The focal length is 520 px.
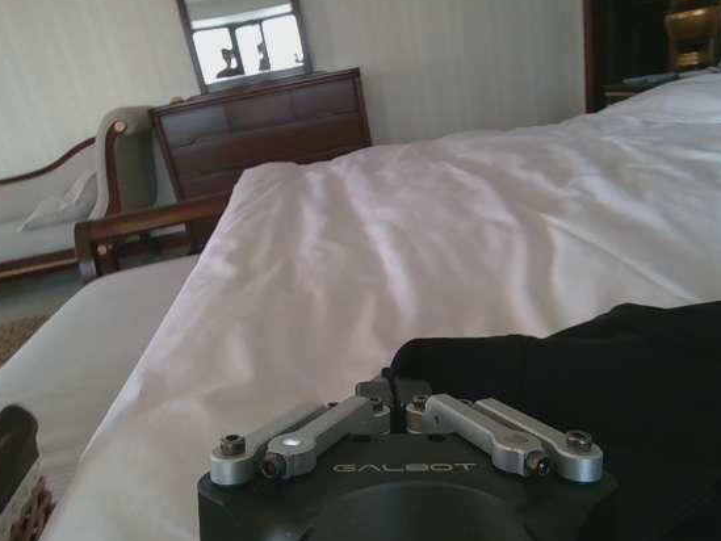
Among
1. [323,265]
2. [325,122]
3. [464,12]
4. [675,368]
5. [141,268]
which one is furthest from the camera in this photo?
[464,12]

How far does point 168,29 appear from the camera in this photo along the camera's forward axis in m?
3.060

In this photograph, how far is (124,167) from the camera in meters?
2.682

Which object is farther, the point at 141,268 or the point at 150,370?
the point at 141,268

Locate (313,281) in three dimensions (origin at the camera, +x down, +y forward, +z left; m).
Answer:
(0.013, 0.590, 0.054)

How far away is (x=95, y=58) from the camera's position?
3063 millimetres

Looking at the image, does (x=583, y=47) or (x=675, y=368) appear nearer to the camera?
(x=675, y=368)

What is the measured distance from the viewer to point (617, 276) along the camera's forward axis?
47.6 cm

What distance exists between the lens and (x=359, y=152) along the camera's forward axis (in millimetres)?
1443

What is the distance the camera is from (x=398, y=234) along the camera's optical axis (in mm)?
702

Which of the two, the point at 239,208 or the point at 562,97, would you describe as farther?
the point at 562,97

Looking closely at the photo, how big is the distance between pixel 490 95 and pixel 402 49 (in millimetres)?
664

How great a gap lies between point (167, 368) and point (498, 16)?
11.467 ft

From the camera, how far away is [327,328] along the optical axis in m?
0.482

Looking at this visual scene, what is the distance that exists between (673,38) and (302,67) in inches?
78.15

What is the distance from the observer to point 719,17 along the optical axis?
84.96 inches

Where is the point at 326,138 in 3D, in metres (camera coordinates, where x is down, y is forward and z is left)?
(-0.744, 2.928, 0.192)

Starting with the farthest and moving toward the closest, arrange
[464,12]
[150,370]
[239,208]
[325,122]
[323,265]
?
[464,12], [325,122], [239,208], [323,265], [150,370]

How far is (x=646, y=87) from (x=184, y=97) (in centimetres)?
252.0

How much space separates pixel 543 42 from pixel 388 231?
10.607ft

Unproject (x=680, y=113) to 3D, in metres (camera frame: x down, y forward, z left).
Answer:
(-0.377, 1.237, -0.770)

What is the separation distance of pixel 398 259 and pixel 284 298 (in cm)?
15.0

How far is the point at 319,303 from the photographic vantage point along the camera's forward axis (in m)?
0.531
